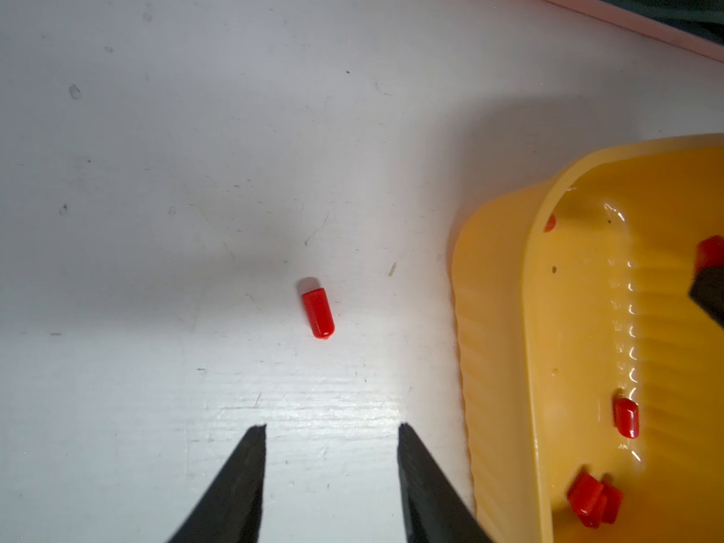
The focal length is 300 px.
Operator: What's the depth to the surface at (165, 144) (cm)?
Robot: 13.1
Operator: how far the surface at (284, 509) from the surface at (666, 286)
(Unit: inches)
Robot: 10.5
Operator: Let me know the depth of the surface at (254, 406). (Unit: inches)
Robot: 6.1
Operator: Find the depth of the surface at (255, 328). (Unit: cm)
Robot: 15.1
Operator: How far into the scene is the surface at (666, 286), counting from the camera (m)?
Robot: 0.215
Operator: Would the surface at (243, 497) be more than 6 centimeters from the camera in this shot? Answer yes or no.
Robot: Yes
